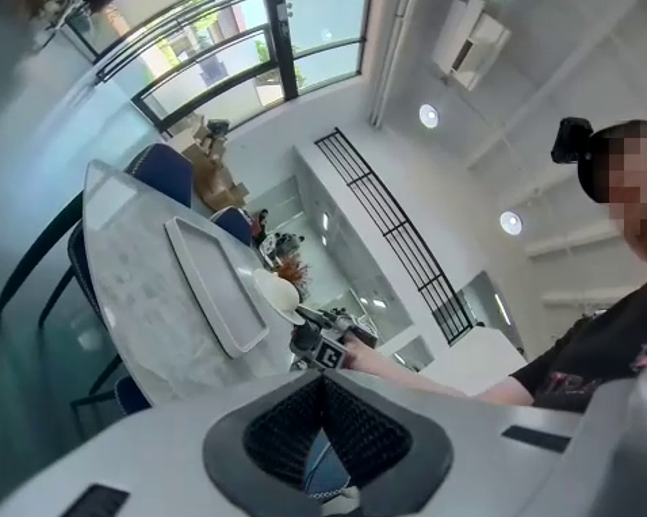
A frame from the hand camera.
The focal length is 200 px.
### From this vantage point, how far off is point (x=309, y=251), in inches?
Approx. 226.2 in

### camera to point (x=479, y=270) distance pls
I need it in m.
Approx. 4.214 m

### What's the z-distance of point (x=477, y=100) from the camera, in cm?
Approx. 303.4 cm

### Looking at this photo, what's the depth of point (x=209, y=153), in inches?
Approx. 117.6 in

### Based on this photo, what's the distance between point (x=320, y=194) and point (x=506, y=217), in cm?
Approx. 415.9 cm

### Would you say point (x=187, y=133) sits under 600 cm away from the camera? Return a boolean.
True

